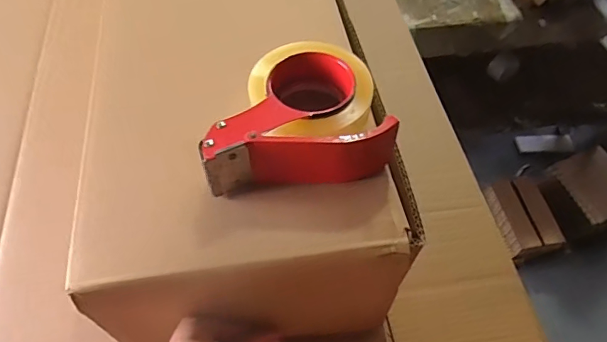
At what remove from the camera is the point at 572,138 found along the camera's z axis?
5.244 feet

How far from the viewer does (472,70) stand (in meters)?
1.24

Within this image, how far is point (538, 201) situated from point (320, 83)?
1.06m

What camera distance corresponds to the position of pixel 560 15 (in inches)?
36.84

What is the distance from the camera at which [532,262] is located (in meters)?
1.36

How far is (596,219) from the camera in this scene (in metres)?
1.29

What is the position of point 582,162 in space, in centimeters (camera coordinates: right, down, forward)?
(82.0, -2.5, 135.8)

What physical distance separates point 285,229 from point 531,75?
112.2cm

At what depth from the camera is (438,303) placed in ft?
1.78

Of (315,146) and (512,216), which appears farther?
(512,216)

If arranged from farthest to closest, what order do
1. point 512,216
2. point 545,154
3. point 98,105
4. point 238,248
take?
point 545,154
point 512,216
point 98,105
point 238,248

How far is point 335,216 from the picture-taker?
40.8 cm

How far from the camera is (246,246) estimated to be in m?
0.39

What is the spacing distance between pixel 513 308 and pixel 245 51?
443 mm

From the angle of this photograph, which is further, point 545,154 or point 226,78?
point 545,154

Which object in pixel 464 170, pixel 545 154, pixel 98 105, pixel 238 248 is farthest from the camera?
pixel 545 154

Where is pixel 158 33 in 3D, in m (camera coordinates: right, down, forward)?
(-0.169, -0.161, 0.538)

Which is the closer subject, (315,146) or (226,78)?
(315,146)

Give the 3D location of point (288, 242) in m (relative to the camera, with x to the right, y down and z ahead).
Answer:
(-0.013, 0.062, 0.395)

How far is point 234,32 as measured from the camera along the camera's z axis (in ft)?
1.80

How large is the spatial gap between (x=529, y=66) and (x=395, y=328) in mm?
985

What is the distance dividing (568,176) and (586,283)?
1.051 feet

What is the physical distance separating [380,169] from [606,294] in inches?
50.99
